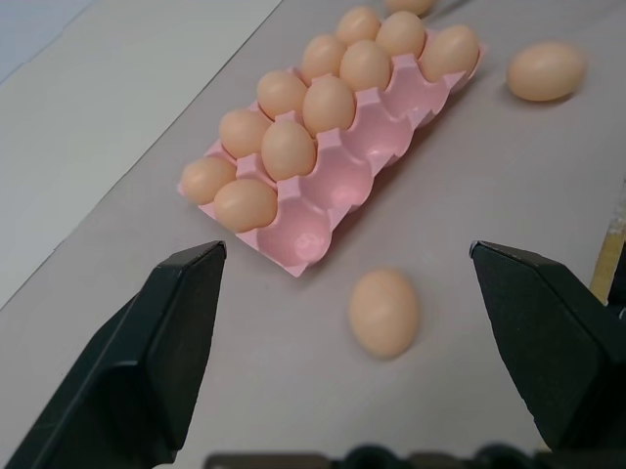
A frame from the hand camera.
<question>Please tell me the depth of point [293, 355] as seen from the camera.</question>
<answer>229 millimetres</answer>
<question>Please tell me the depth of point [509, 107] as seen from the camera.</question>
<answer>274 millimetres</answer>
<question>Please tell me the depth of point [476, 71] as seen from the camera.</question>
<answer>301 millimetres</answer>
<question>Please tell me the depth of point [397, 112] as seen from the camera.</question>
<answer>281 millimetres</answer>
<question>Please tell me the depth of point [53, 216] as seen from the camera.</question>
<answer>363 millimetres</answer>
<question>Please tell me the depth of point [17, 314] as seen from the camera.</question>
<answer>313 millimetres</answer>
